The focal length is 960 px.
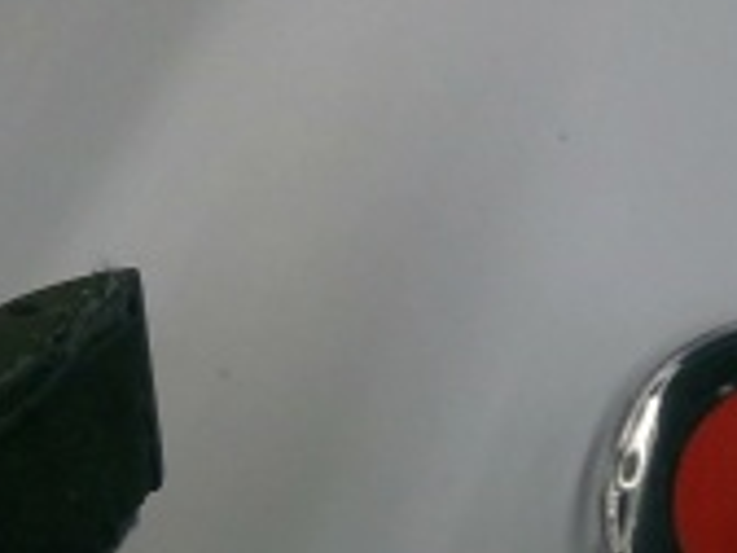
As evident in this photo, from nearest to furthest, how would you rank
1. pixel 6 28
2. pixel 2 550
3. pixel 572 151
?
pixel 2 550, pixel 572 151, pixel 6 28

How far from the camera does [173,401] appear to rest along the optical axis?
16.9cm

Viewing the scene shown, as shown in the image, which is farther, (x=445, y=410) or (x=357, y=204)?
(x=357, y=204)

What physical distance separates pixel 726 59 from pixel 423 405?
9.1 centimetres

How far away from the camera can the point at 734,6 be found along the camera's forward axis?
0.602ft

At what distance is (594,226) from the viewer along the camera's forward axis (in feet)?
0.553

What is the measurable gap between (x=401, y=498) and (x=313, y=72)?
0.287ft

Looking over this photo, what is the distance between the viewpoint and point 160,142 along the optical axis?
0.193 meters

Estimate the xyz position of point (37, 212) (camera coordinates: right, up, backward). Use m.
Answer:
(-0.061, 0.012, -0.191)

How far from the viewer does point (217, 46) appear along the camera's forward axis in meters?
0.202

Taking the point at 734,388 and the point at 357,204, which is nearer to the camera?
the point at 734,388

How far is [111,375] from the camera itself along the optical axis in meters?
0.082

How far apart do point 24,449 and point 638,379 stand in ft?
0.354

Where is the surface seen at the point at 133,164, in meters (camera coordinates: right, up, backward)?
(-0.044, 0.022, -0.192)

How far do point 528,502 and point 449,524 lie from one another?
1.3 centimetres

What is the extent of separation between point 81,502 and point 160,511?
8.6 cm

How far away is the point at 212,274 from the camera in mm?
179

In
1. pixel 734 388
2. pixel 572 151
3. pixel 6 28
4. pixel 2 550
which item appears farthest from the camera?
pixel 6 28

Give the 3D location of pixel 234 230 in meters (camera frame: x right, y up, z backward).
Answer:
(-0.024, 0.009, -0.182)

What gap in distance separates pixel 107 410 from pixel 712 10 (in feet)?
0.496

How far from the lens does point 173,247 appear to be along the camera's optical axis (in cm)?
18.3

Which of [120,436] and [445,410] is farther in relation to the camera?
[445,410]

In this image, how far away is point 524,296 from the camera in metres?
0.165
